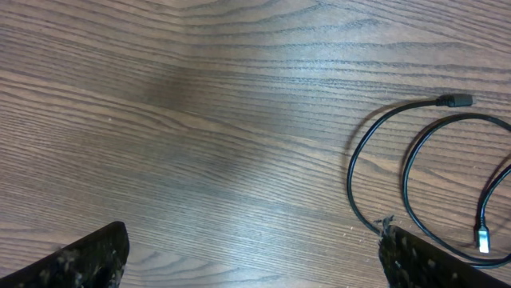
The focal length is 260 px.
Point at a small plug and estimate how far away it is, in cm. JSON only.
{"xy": [453, 100], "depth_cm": 24.5}
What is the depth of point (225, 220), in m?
0.281
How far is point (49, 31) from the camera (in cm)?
22.7
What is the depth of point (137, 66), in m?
0.236
